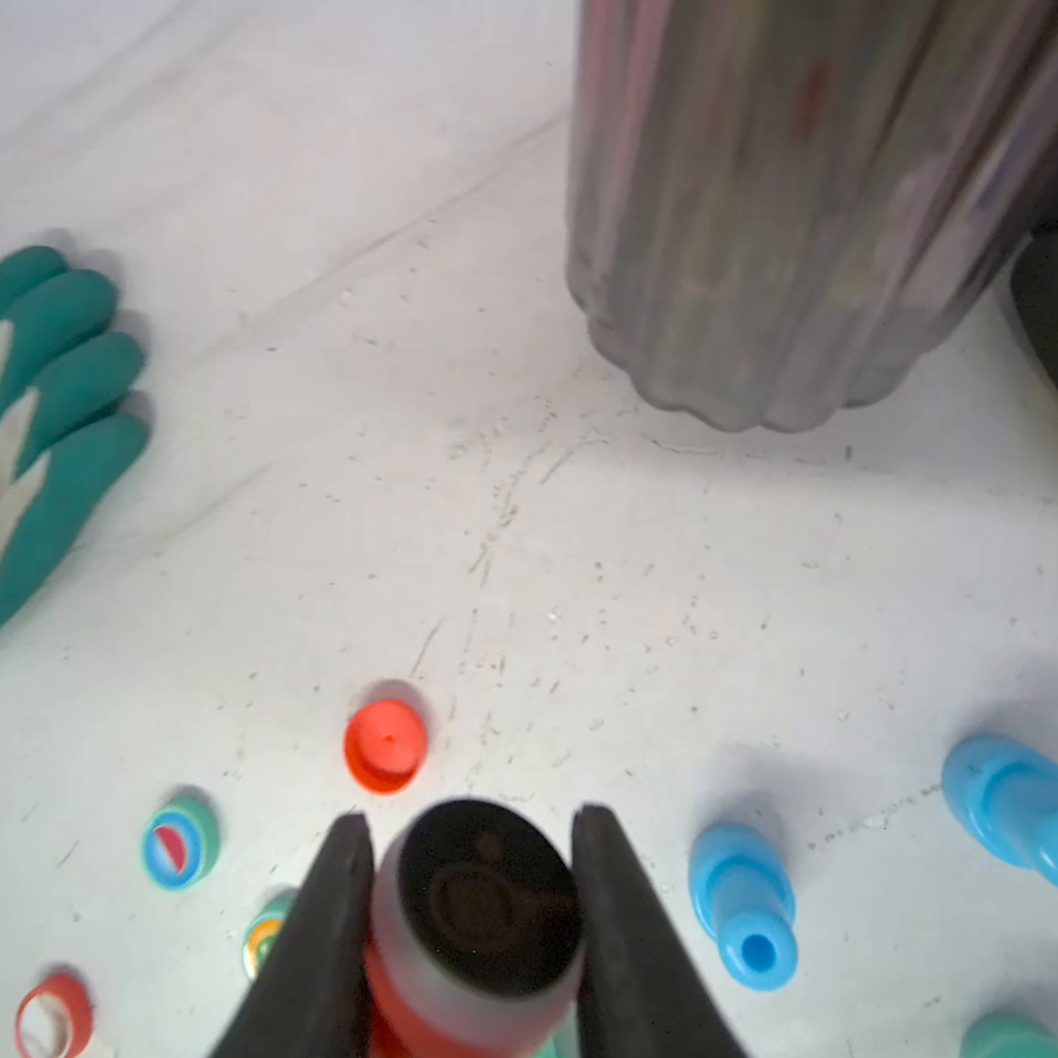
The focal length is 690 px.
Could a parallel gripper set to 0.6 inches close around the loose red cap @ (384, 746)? nope
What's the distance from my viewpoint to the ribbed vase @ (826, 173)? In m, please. approximately 0.091 meters
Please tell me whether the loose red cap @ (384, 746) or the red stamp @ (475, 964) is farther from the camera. the loose red cap
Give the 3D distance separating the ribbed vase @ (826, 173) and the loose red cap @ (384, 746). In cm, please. approximately 19.5 centimeters
